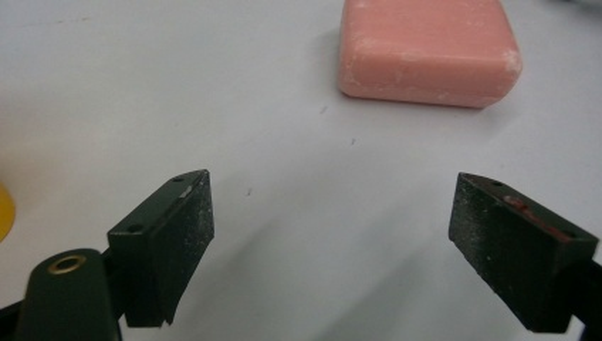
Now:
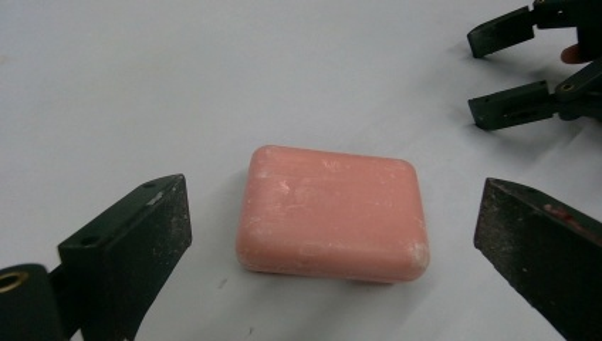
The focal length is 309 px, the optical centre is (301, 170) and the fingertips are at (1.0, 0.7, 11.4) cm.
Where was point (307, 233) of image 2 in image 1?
[408, 42]
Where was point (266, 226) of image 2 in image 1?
[369, 38]
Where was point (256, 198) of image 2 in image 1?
[356, 20]
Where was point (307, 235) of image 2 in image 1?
[408, 43]
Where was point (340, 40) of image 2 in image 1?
out of view
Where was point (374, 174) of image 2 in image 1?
[464, 4]
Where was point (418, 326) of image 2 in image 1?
[505, 141]
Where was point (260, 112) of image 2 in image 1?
out of view
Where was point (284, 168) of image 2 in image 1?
[379, 0]
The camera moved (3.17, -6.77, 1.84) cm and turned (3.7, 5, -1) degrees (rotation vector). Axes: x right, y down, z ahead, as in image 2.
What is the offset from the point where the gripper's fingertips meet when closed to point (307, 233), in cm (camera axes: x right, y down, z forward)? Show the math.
Same point in image 1: (408, 42)
Lens distortion: small
With the camera's turn undone = (408, 42) rotated by (-3.7, -5, 1) degrees = (378, 69)
Parallax in y = 69 - 233 = -164 px
Pixels from centre = 69 - 170 = -101 px
Depth = (focal length * move down - pixels from centre * move ahead) / parallax = (309 * (-6.77) - (-101) * 1.84) / (-164) = (-2091.93 - (-185.84)) / (-164) = -1906.09 / (-164) = 11.6 cm
Right of the camera = (x - centre x) * depth / focal length = (307 - 301) * 11.6 / 309 = 0.2 cm
Down from the camera = (y - centre y) * depth / focal length = (233 - 170) * 11.6 / 309 = 2.4 cm
Offset = (right, down, depth) - fingertips = (0.2, 2.4, 11.6) - (1.0, 0.7, 11.4) = (-0.8, 1.7, 0.2) cm
Between the fingers? maybe
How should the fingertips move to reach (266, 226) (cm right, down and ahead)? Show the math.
Same point in image 1: (369, 38)
Lens distortion: small
With the camera's turn undone = (369, 38) rotated by (-3.7, -5, 1) degrees = (342, 64)
Parallax in y = 64 - 226 = -162 px
Pixels from centre = 64 - 170 = -106 px
Depth = (focal length * move down - pixels from centre * move ahead) / parallax = (309 * (-6.77) - (-106) * 1.84) / (-162) = (-2091.93 - (-195.04)) / (-162) = -1896.89 / (-162) = 11.7 cm
Right of the camera = (x - centre x) * depth / focal length = (266 - 301) * 11.7 / 309 = -1.3 cm
Down from the camera = (y - centre y) * depth / focal length = (226 - 170) * 11.7 / 309 = 2.1 cm
Offset = (right, down, depth) - fingertips = (-1.3, 2.1, 11.7) - (1.0, 0.7, 11.4) = (-2.3, 1.4, 0.3) cm
Between the fingers? maybe
